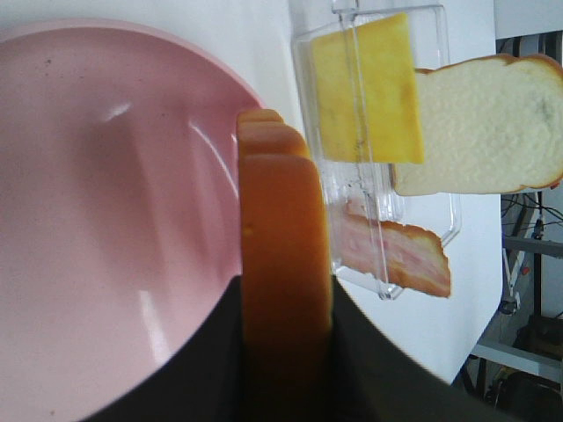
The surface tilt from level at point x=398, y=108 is 90 degrees.
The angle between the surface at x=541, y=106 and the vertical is 17 degrees.
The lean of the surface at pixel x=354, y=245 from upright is 12 degrees.
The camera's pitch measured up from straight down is 48 degrees.
